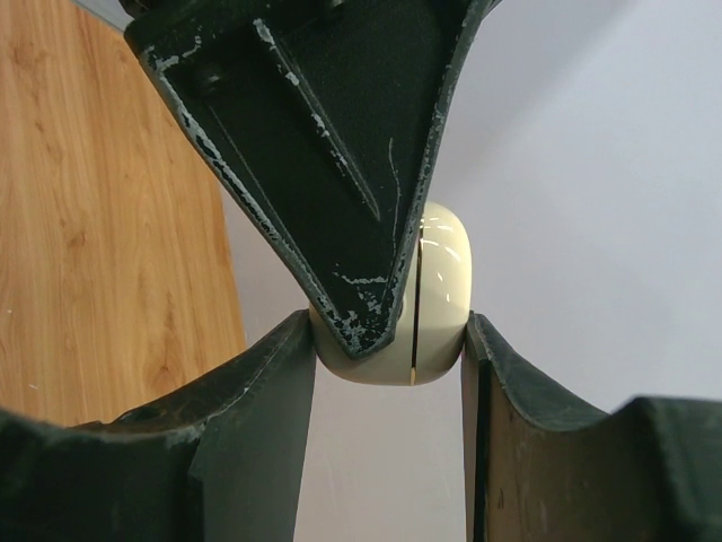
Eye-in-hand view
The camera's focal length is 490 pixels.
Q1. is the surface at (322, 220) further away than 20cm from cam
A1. no

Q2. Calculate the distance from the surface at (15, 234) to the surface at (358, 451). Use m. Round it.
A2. roughly 0.43m

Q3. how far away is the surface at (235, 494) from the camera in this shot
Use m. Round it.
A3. roughly 0.08m

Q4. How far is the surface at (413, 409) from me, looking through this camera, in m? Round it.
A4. roughly 0.60m

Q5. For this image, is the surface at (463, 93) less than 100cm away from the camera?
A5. yes

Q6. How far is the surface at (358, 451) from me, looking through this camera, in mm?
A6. roughly 618mm

